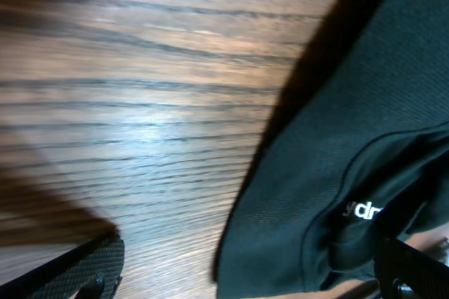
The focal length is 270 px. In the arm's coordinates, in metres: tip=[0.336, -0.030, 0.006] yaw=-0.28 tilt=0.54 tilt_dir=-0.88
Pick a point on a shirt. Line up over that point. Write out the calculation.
Shirt: at (373, 132)
Going straight down, the gripper lands at: (225, 204)
Gap right in the image ≈ 0.056 m
Gap up in the image ≈ 0.026 m
Image right, in the arm's axes = (cos(yaw), sin(yaw)) = (cos(-0.28), sin(-0.28)) = (0.961, -0.276)
Image up, in the arm's axes = (-sin(yaw), cos(yaw)) = (0.276, 0.961)
Move = gap right × image right + gap up × image up = 0.056 × (0.961, -0.276) + 0.026 × (0.276, 0.961) = (0.061, 0.010) m
Target = tip + move = (0.336, -0.030) + (0.061, 0.010) = (0.397, -0.020) m
Distance to move = √(0.061² + 0.010²) = 0.062 m
Lined up before the move (within 0.02 m)? 0.062 ≥ 0.02, so no
